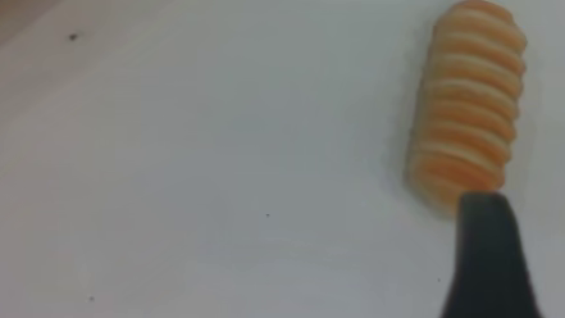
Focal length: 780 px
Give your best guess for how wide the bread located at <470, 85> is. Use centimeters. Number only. 5.9
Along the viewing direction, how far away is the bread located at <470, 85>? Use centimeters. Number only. 46.5
